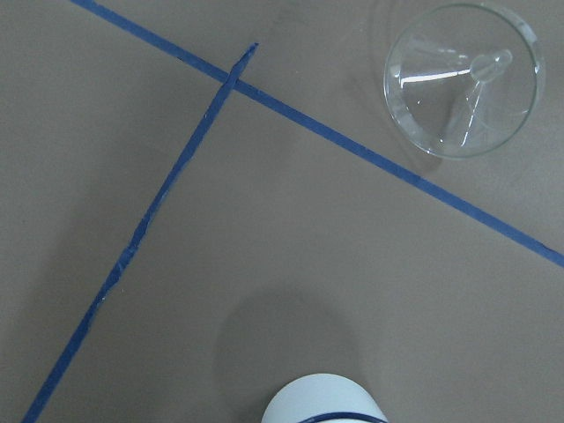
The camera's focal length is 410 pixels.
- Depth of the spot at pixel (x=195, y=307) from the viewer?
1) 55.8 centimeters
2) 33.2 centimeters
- 2
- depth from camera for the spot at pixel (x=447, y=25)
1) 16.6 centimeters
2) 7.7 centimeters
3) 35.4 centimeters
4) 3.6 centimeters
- 3
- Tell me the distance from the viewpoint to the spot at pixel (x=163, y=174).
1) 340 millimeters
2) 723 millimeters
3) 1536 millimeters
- 1
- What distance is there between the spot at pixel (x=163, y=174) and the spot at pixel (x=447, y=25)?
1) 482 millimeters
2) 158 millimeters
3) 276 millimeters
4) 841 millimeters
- 3
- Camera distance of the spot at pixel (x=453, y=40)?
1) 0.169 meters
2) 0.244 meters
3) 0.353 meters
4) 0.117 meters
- 3
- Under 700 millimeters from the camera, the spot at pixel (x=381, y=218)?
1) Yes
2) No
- 1
